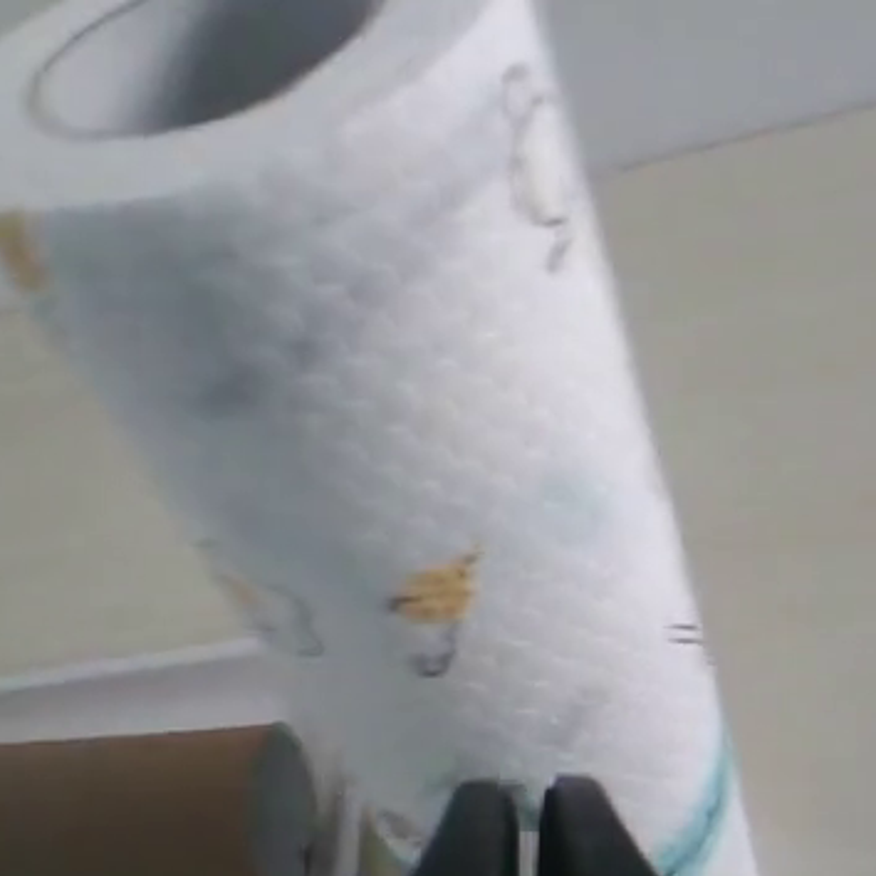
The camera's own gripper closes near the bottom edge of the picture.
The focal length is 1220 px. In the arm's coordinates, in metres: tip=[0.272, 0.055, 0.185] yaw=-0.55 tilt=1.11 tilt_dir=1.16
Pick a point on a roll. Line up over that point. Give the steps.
Roll: pixel (300, 228)
Spot straight below the gripper: below the picture
Error right in the picture ≈ -0.018 m
Error up in the picture ≈ 0.064 m
Picture right, in the arm's axes = (cos(yaw), sin(yaw)) = (cos(-0.55), sin(-0.55)) = (0.853, -0.523)
Picture up, in the arm's axes = (-sin(yaw), cos(yaw)) = (0.523, 0.853)
Move = error right × picture right + error up × picture up = -0.018 × (0.853, -0.523) + 0.064 × (0.523, 0.853) = (0.018, 0.064) m
New position = tip + move = (0.272, 0.055) + (0.018, 0.064) = (0.290, 0.119) m
Length of the move = √(0.018² + 0.064²) = 0.066 m
Lined up already (within 0.02 m)? 0.066 ≥ 0.02, so no
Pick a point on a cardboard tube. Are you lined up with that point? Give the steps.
Cardboard tube: pixel (189, 822)
Spot straight below the gripper: below the picture
Error right in the picture ≈ -0.134 m
Error up in the picture ≈ 0.108 m
Picture right, in the arm's axes = (cos(yaw), sin(yaw)) = (cos(-0.55), sin(-0.55)) = (0.853, -0.523)
Picture up, in the arm's axes = (-sin(yaw), cos(yaw)) = (0.523, 0.853)
Move = error right × picture right + error up × picture up = -0.134 × (0.853, -0.523) + 0.108 × (0.523, 0.853) = (-0.058, 0.162) m
New position = tip + move = (0.272, 0.055) + (-0.058, 0.162) = (0.214, 0.217) m
Length of the move = √((-0.058)² + 0.162²) = 0.172 m
Lined up (within 0.02 m)? 0.172 ≥ 0.02, so no
